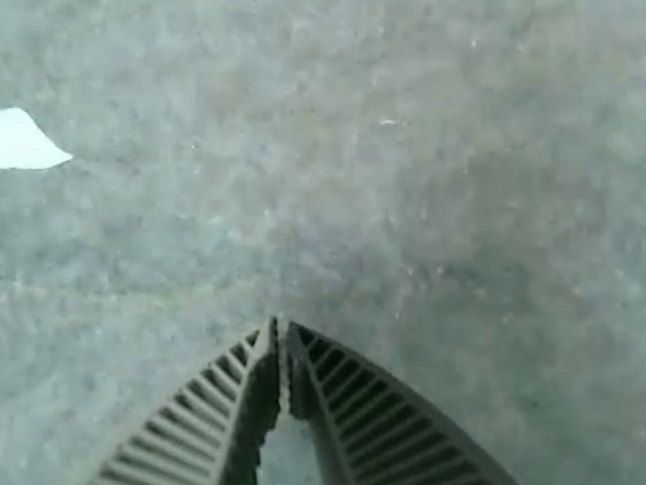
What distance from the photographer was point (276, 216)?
145 mm

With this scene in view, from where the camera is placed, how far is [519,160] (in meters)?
0.145

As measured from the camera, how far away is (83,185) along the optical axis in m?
0.150

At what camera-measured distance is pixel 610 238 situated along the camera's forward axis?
139 mm

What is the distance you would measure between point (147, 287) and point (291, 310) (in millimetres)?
34

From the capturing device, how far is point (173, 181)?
0.149 metres

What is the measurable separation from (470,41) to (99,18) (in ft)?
0.318

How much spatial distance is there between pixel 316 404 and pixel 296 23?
100mm

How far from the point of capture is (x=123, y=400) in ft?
0.450

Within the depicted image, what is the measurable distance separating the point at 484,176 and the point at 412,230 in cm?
2.2

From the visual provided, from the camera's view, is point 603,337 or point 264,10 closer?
point 603,337

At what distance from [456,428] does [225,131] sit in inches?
3.63

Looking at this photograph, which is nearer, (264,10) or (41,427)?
(41,427)

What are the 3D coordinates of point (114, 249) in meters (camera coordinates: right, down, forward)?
(-0.050, 0.002, 0.146)

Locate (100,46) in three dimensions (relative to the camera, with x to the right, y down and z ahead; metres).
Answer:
(-0.058, -0.051, 0.159)

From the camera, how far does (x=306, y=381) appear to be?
112 millimetres

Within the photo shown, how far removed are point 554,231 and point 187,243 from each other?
8.6cm

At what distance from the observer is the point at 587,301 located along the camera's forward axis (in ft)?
0.447

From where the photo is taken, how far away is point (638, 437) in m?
0.129

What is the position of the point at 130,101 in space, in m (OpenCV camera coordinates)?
(-0.049, -0.036, 0.155)
